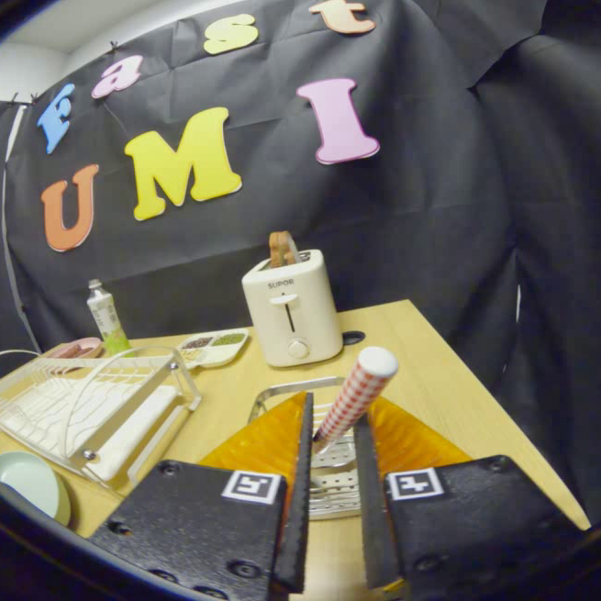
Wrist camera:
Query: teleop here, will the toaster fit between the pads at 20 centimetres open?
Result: yes
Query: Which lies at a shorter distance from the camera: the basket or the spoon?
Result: the spoon
